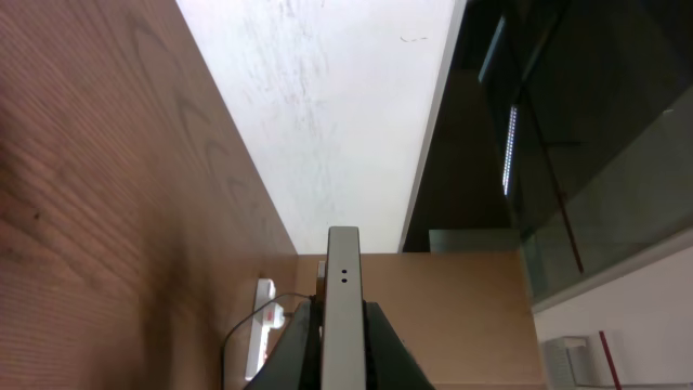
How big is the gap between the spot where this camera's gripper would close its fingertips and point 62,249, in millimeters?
289

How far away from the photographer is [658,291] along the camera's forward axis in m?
1.593

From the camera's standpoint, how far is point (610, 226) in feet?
5.759

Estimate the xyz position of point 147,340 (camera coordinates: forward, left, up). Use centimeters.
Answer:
(38.7, 22.4, -16.1)

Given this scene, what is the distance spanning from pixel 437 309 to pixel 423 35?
0.895m

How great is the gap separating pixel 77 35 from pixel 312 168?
53.2cm

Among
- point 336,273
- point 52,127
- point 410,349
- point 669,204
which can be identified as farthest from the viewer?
point 669,204

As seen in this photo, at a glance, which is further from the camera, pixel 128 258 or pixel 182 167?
pixel 182 167

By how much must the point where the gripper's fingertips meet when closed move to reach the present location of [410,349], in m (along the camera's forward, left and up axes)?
(0.985, -0.192, -0.439)

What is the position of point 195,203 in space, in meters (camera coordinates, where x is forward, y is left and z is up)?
(0.500, 0.219, -0.011)

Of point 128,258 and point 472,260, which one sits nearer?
point 128,258

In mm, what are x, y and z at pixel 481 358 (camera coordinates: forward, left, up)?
(1049, -397, -487)

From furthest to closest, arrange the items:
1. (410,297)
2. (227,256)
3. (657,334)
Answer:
(657,334) > (410,297) > (227,256)

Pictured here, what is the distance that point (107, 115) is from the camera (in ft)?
1.058

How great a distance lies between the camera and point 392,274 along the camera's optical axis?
1208 millimetres

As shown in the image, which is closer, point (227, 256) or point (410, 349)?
point (227, 256)

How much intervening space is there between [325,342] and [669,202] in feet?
6.305

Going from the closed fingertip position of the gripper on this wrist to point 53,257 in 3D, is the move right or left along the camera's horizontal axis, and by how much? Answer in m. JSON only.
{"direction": "left", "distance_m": 0.226}

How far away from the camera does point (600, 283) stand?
1.593 m

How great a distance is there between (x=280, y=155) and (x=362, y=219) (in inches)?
14.67

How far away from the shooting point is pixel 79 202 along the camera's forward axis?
0.957ft

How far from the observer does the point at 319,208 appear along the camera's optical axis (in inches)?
38.49

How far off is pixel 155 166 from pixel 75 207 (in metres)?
0.121

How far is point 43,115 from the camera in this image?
0.847ft

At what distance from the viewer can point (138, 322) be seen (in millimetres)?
369

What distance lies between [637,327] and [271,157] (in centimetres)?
248.9

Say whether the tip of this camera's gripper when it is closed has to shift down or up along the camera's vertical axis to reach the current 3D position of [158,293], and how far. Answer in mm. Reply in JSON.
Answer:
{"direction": "down", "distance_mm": 80}
